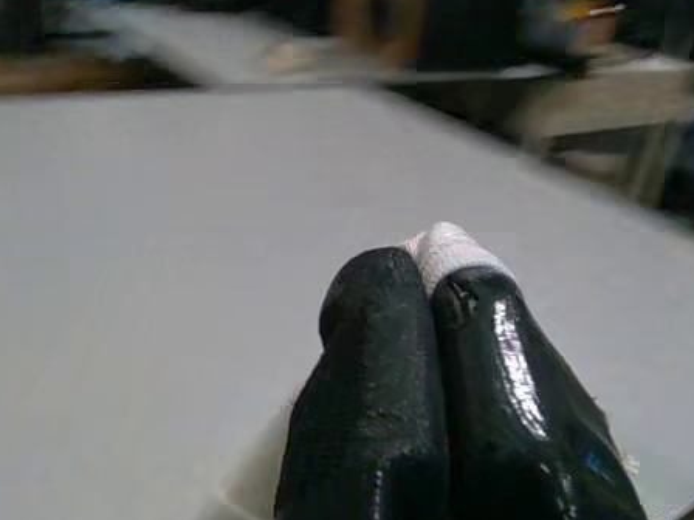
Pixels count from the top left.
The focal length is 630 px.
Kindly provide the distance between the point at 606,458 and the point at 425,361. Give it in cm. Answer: about 2.0 centimetres
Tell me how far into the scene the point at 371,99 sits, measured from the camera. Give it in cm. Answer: about 88.7 centimetres
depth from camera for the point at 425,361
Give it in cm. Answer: about 6.8 centimetres
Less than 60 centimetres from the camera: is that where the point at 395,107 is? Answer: no
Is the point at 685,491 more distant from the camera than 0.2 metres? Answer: yes
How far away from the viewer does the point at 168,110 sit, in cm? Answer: about 80.5 centimetres
